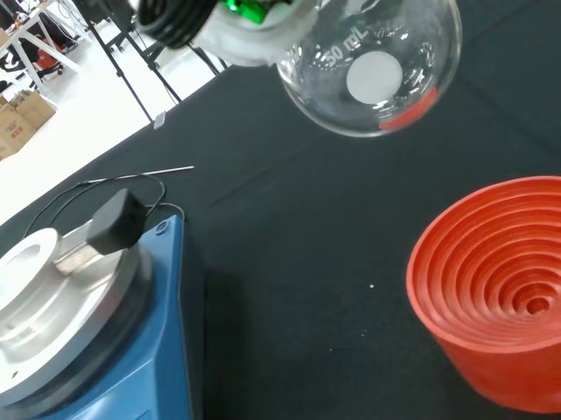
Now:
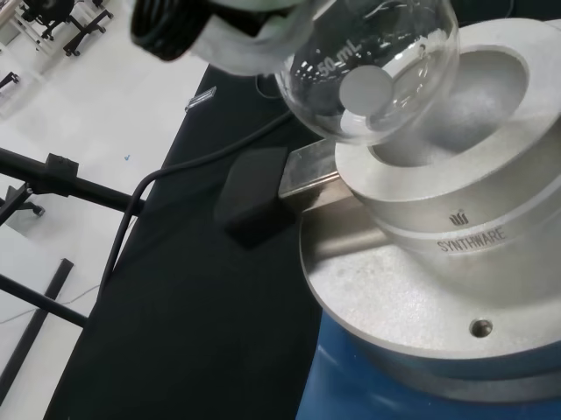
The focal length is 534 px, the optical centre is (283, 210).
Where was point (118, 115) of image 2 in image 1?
out of view
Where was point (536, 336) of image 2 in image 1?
[30, 370]
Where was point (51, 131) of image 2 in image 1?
out of view
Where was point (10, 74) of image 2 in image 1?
out of view
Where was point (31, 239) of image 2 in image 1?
out of view
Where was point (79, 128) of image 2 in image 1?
out of view
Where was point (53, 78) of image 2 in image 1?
out of view
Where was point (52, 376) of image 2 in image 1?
out of view
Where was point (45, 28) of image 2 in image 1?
out of view
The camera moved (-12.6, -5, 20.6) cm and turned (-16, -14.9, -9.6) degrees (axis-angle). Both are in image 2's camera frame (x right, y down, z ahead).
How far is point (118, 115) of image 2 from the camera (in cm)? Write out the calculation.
Match in image 1: out of view, so can't triangulate
Depth by eye ~ 356.7 cm
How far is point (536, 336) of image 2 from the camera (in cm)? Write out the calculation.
Match in image 1: (30, 370)
Lens distortion: small
With the camera's turn undone = (30, 370) rotated by (16, 14.9, 9.6) degrees = (181, 182)
Disparity in x = 181 - 536 = -355 px
Pixels from centre = 181 - 283 = -102 px
Depth = (focal length * move right - pixels from centre * move ahead) / disparity = (534 * (-12.6) - (-102) * 20.6) / (-355) = (-6728.4 - (-2101.2)) / (-355) = -4627.2 / (-355) = 13.0 cm
